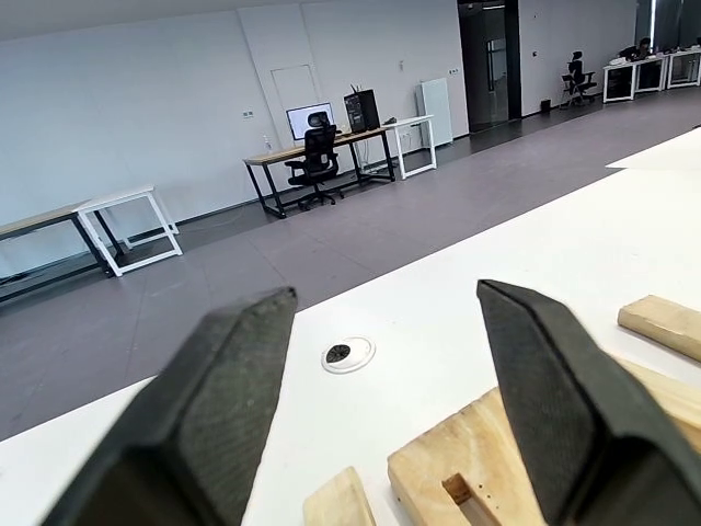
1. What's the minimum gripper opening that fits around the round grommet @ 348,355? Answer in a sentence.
The round grommet @ 348,355 is roughly 6.1 cm across.
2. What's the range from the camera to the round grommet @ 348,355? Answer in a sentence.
Looking through the camera, the round grommet @ 348,355 is about 37.2 cm away.
